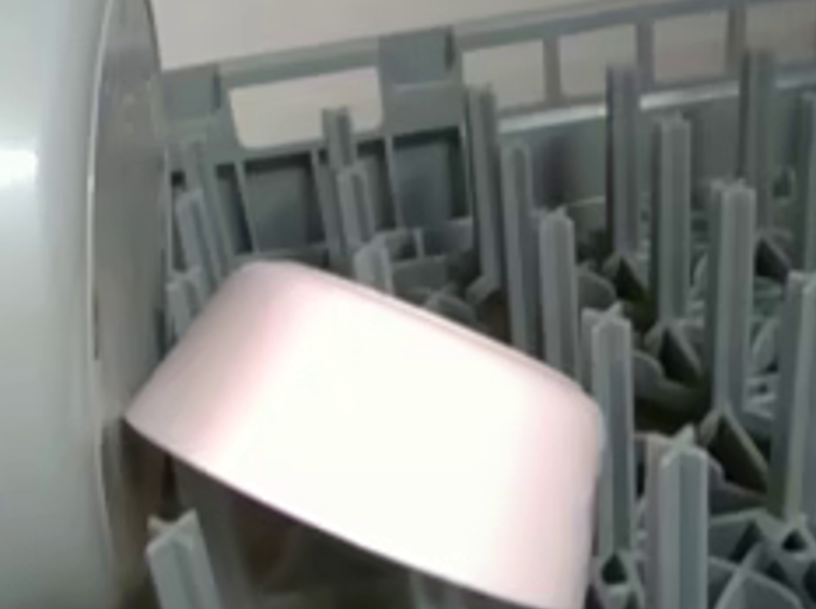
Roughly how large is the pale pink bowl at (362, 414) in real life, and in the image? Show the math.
True size ≈ 10.0 cm
Edge pixels: (186, 339), (590, 515)
Apparent size = sqrt((590 - 186)^2 + (515 - 339)^2) = 441 px
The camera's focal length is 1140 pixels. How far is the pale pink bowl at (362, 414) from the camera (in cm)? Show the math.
Distance from the camera = focal length * true size / apparent size = 1140 * 10.0 / 441 = 25.9 cm
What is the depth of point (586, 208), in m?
0.468
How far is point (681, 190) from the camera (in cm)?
41.1
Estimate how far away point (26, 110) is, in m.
0.222
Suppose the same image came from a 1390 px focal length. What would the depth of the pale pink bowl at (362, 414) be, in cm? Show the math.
Distance from the camera = focal length * true size / apparent size = 1390 * 10.0 / 441 = 31.5 cm
